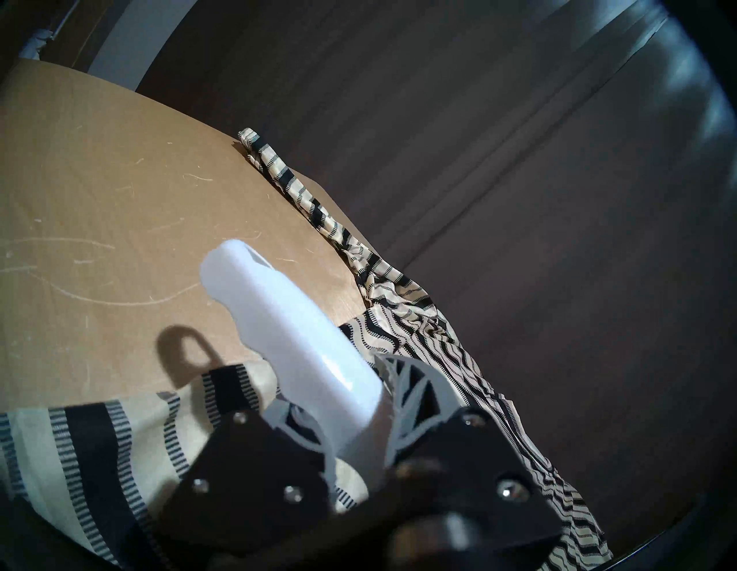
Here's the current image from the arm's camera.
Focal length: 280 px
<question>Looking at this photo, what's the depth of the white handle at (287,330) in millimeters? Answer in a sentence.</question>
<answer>It's 91 millimetres away.</answer>
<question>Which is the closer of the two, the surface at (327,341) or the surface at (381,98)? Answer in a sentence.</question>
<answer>The surface at (327,341) sits closer.</answer>
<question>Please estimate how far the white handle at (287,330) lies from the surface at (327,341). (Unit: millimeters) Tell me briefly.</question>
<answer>Roughly 14 millimetres in a straight line.</answer>
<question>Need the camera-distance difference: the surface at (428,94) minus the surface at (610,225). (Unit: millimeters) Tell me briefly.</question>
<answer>by 208 millimetres</answer>
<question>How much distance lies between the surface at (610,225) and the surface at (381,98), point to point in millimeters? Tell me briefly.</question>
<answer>Just about 993 millimetres.</answer>
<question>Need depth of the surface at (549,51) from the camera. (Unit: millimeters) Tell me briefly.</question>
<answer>About 844 millimetres.</answer>
